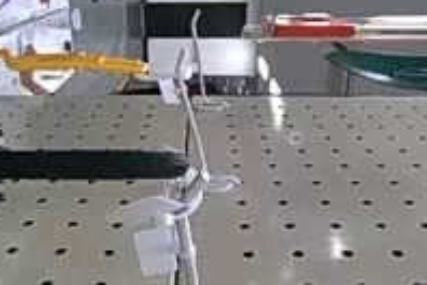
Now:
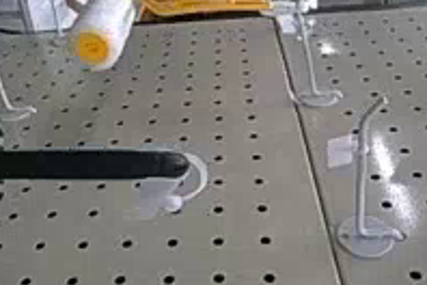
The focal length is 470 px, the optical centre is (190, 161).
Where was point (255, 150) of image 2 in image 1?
[113, 243]
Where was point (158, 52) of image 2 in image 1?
[49, 124]
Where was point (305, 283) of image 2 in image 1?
out of view
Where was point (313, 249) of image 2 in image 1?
out of view
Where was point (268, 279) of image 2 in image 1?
out of view
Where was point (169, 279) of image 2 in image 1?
out of view
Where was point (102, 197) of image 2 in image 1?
out of view
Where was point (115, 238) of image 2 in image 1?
out of view
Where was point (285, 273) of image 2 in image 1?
out of view
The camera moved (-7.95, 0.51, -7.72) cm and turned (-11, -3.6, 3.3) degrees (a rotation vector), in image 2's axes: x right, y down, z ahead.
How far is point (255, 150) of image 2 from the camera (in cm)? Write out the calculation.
Same point in image 1: (113, 243)
Lens distortion: small
With the camera's turn undone = (113, 243) rotated by (11, 3.6, -3.3) degrees = (146, 155)
Shift in x = 146 - 255 = -109 px
Pixels from centre = 146 - 190 = -44 px
Depth = (focal length * move right - pixels from centre * move ahead) / shift = (470 * (-7.95) - (-44) * (-7.72)) / (-109) = (-3736.5 - 339.68) / (-109) = -4076.18 / (-109) = 37.4 cm
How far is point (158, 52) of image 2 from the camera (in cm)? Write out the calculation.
Same point in image 1: (49, 124)
Lens distortion: small
With the camera's turn undone = (49, 124) rotated by (11, 3.6, -3.3) degrees = (72, 40)
Shift in x = 72 - 158 = -86 px
Pixels from centre = 72 - 190 = -118 px
Depth = (focal length * move right - pixels from centre * move ahead) / shift = (470 * (-7.95) - (-118) * (-7.72)) / (-86) = (-3736.5 - 910.96) / (-86) = -4647.46 / (-86) = 54.0 cm
